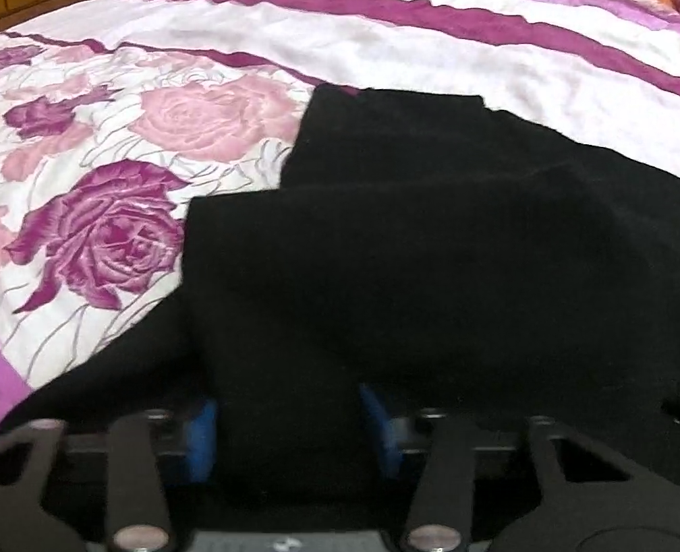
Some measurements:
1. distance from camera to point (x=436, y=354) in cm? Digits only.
13.9
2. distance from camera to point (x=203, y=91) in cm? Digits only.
32.5
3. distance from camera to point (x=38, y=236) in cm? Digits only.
20.1
